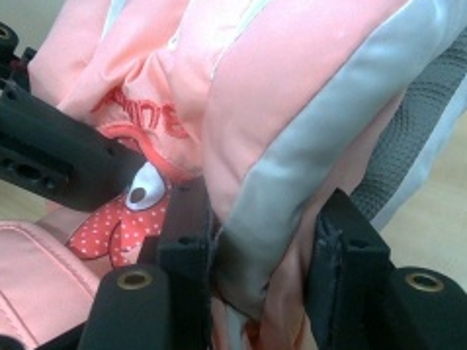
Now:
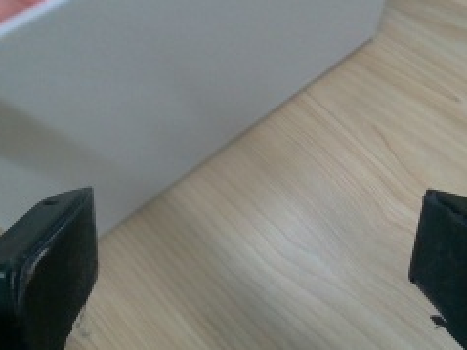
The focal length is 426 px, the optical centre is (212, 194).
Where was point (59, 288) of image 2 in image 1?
on the gripper
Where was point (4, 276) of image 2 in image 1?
on the gripper
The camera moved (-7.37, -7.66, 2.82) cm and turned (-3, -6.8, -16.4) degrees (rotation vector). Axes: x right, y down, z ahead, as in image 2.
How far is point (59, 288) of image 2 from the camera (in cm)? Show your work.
Match in image 1: it moves with the camera, so can't triangulate
Depth by eye ≈ 7.8 cm
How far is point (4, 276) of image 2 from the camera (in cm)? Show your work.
Match in image 1: it moves with the camera, so can't triangulate
Depth by eye ≈ 6.2 cm
